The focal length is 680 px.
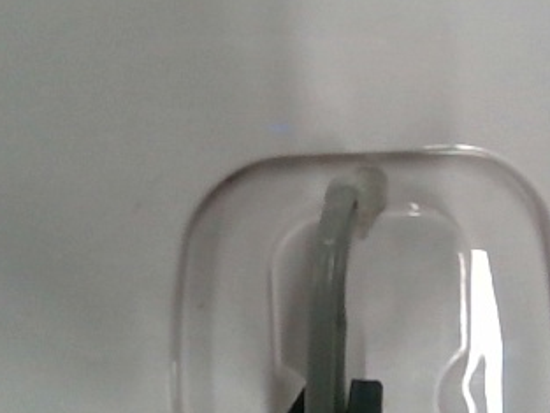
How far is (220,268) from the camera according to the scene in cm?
18.3

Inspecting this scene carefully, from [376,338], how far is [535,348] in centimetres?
4.3

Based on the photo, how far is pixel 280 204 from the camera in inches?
7.06

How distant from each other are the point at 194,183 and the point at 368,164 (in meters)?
0.045

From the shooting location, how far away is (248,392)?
0.188m

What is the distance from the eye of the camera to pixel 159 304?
0.600 ft

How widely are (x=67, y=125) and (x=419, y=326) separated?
10.3 cm

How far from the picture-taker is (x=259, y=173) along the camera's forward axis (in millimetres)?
178

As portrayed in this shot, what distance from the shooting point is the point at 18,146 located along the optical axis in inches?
6.87

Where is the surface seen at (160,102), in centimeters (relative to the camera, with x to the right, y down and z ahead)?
(-2.8, -2.6, 17.3)

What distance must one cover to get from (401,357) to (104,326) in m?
0.078

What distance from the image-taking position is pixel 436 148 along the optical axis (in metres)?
0.171

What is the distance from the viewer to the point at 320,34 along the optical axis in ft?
0.547

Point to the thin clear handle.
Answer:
(332,285)

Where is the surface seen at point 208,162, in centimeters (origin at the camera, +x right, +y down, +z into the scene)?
(-1.6, -1.1, 17.6)
